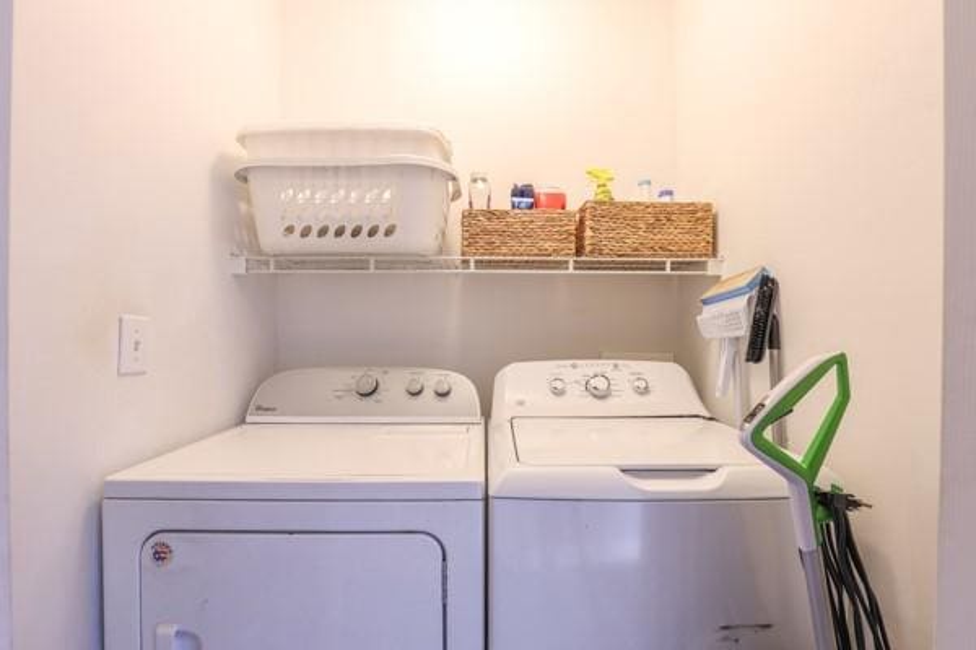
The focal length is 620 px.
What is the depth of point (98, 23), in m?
1.19
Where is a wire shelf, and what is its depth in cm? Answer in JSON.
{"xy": [475, 265], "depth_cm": 174.8}
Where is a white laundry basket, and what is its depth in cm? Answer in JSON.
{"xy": [352, 205], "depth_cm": 160.3}
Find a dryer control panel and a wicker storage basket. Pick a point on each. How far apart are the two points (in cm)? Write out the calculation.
Dryer control panel: at (366, 397), depth: about 175.9 cm
Wicker storage basket: at (646, 229), depth: about 168.9 cm
Difference across the image: about 90.1 cm
Depth difference = 175.9 - 168.9 = 7.0 cm
Distance = sqrt(difference across the image^2 + depth difference^2) = sqrt(90.1^2 + 7.0^2) = 90.4 cm
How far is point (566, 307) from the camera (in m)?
2.02
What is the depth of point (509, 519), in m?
1.14
